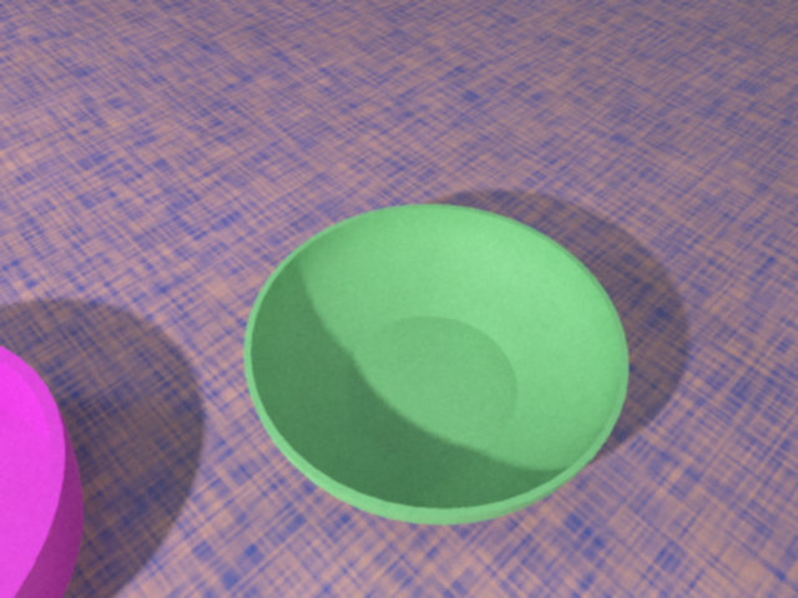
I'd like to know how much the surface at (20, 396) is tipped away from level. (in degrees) 80
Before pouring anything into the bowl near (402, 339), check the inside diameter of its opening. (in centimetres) 13.4
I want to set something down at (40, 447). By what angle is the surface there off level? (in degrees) 0
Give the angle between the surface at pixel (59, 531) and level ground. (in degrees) 83
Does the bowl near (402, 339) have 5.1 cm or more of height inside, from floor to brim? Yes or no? no
